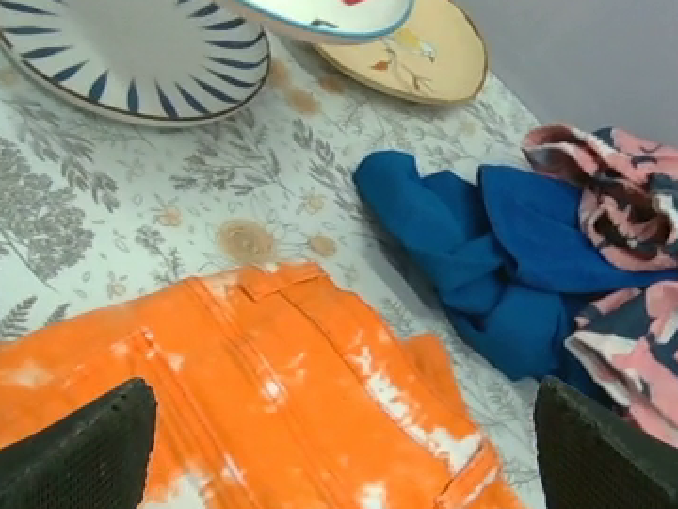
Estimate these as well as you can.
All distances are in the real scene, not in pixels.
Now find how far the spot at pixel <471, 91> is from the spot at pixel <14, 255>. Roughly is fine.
about 41 cm
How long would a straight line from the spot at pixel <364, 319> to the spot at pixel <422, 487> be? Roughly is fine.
about 11 cm
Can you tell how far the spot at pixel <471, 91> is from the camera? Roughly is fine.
about 66 cm
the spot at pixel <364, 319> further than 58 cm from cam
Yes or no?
no
